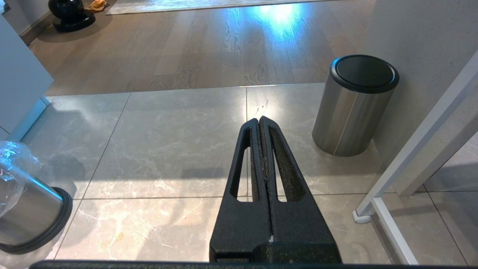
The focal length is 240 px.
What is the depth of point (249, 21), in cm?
152.1
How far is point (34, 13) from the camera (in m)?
1.593
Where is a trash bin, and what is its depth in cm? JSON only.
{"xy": [362, 79], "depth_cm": 66.9}
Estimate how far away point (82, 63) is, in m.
1.322
